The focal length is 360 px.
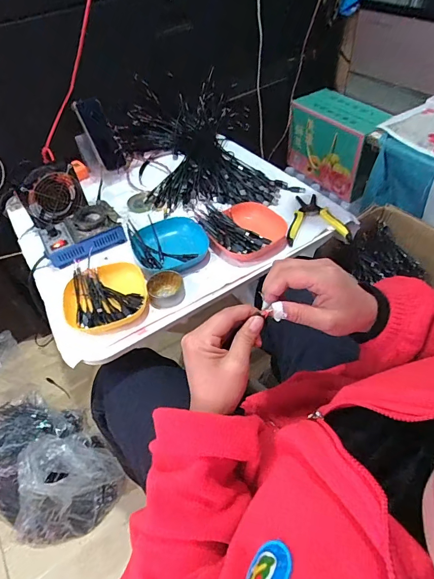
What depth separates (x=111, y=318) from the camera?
59.2cm

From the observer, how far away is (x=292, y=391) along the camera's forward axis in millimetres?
487

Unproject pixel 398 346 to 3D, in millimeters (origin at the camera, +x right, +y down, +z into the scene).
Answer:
(193, 60, 388)

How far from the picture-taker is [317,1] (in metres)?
1.081

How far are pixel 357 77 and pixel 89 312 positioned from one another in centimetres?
112.0

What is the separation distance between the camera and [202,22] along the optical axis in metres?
0.982

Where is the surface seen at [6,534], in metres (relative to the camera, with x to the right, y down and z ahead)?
(-0.494, 0.575, 0.854)

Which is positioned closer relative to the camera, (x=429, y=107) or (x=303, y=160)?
(x=429, y=107)

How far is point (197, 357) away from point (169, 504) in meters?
0.132

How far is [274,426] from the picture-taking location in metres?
0.462

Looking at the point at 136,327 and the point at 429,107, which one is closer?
the point at 136,327

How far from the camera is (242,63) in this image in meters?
1.053

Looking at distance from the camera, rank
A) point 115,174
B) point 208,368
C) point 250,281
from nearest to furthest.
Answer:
point 208,368, point 250,281, point 115,174

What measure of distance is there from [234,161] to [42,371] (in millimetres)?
859

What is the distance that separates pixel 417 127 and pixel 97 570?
1.294m

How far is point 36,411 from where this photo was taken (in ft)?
3.206

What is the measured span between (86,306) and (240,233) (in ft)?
1.013

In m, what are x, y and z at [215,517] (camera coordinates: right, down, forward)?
(-0.002, 0.205, 0.327)

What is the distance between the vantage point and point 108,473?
32.93 inches

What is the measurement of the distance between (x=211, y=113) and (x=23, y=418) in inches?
38.46

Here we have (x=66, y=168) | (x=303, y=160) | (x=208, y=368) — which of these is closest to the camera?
(x=208, y=368)

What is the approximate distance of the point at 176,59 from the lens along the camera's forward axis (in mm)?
1011

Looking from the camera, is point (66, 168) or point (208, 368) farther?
point (66, 168)
